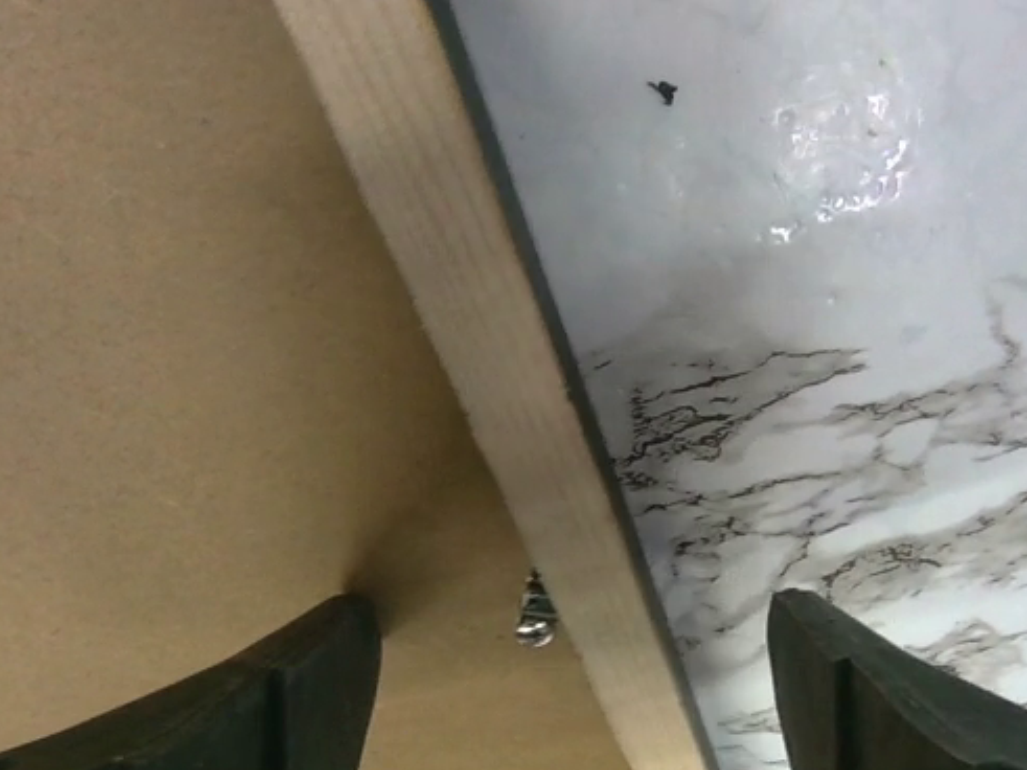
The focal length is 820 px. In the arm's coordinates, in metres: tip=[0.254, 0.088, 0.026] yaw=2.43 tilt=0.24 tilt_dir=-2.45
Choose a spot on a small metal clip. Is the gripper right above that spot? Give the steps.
Small metal clip: pixel (538, 624)
Going straight down, the gripper lands at: (572, 613)
Offset right in the picture: about -0.007 m
Offset up in the picture: about -0.007 m
Picture right, in the arm's axes = (cos(yaw), sin(yaw)) = (cos(2.43), sin(2.43)) = (-0.757, 0.653)
Picture up, in the arm's axes = (-sin(yaw), cos(yaw)) = (-0.653, -0.757)
Move = offset right * picture right + offset up * picture up = -0.007 * (-0.757, 0.653) + (-0.007) * (-0.653, -0.757) = (0.010, 0.001) m
New position = tip + move = (0.254, 0.088) + (0.010, 0.001) = (0.264, 0.089) m
Length of the move = sqrt(0.010^2 + 0.001^2) = 0.010 m
Lined up (within 0.02 m)? 0.010 < 0.02, so yes
